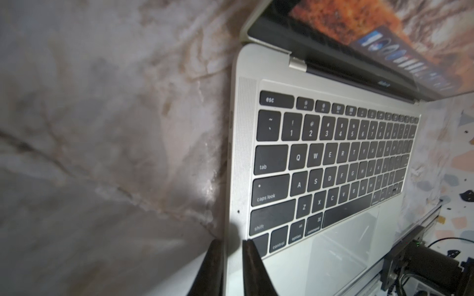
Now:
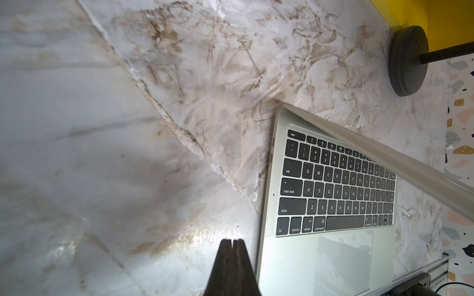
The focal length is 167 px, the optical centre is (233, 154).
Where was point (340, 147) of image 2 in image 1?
[351, 107]
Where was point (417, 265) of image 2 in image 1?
[414, 220]
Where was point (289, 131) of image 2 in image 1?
[263, 93]
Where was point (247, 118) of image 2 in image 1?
[169, 75]
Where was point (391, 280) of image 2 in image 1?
[389, 246]
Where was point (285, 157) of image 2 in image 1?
[257, 145]
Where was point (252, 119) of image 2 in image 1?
[184, 77]
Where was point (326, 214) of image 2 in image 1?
[324, 208]
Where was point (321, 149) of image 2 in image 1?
[322, 116]
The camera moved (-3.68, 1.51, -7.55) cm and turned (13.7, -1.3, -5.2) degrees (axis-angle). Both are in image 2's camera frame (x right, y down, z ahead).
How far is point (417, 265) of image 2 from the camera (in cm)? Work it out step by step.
Same point in image 1: (414, 220)
Lens distortion: small, but non-square pixels can throw off triangulation
Depth: about 37.5 cm
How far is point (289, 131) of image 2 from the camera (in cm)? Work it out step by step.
Same point in image 1: (263, 93)
Lens distortion: small
Corrected for the turn = (263, 93) rotated by (-13.7, 1.3, 5.2) degrees = (269, 138)
Shift in x = 269 - 289 = -20 px
Pixels from centre = 269 - 233 = 36 px
Depth = (focal length * move right - pixels from centre * move ahead) / shift = (167 * (-3.68) - 36 * (-7.55)) / (-20) = (-614.56 - (-271.8)) / (-20) = -342.76 / (-20) = 17.1 cm
